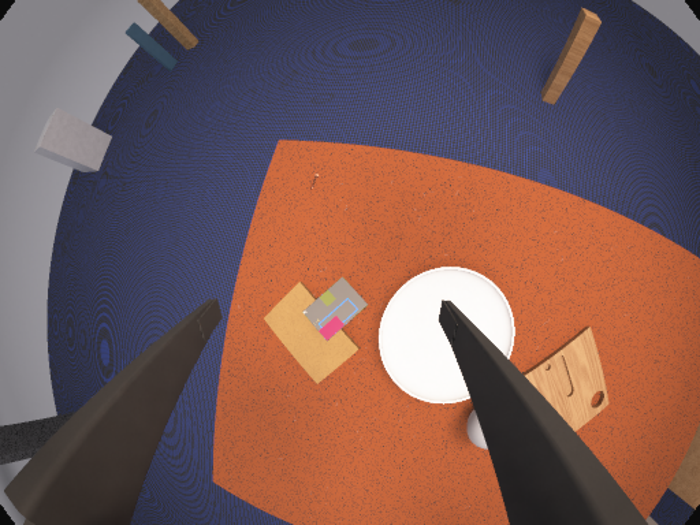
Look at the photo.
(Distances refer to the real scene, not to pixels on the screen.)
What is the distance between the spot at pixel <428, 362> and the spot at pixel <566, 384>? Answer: about 0.223 m
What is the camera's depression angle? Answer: about 76°
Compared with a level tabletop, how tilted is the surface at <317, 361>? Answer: about 0°
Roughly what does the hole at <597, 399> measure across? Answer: about 0.030 m
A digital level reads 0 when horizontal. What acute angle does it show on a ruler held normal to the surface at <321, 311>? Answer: about 78°
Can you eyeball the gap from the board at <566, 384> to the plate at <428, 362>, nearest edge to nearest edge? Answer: about 0.034 m
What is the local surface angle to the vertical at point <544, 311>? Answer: about 90°
